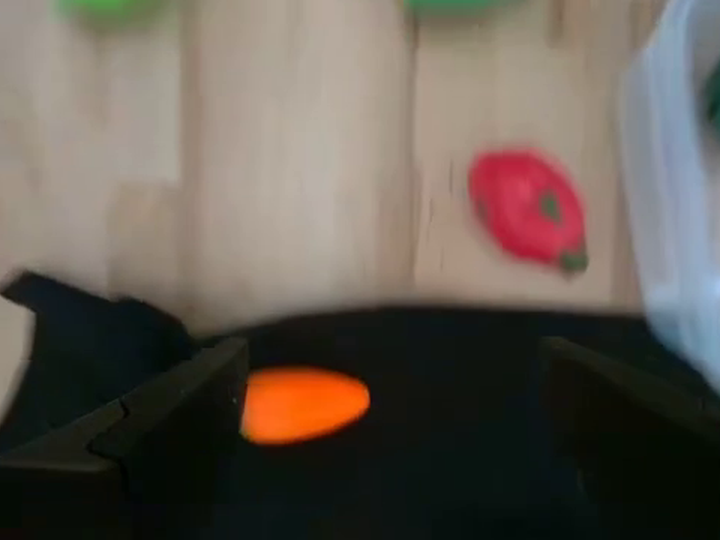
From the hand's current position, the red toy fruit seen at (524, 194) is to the right.
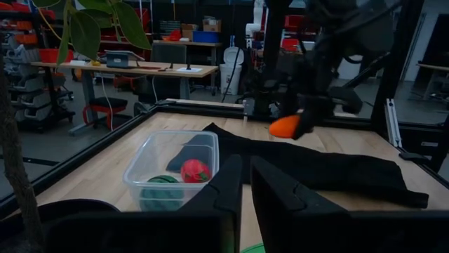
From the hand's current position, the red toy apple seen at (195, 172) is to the left.
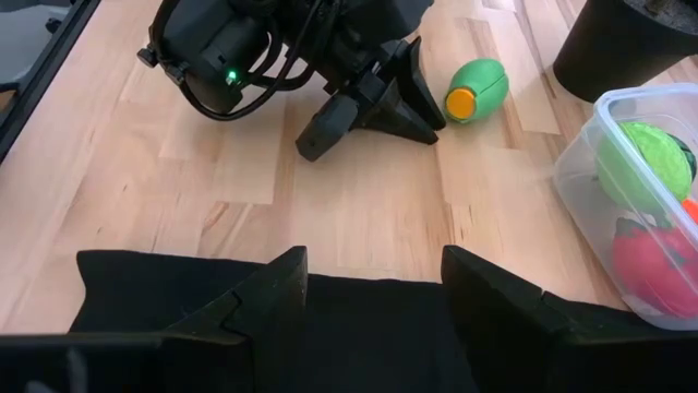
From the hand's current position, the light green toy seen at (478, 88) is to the right.
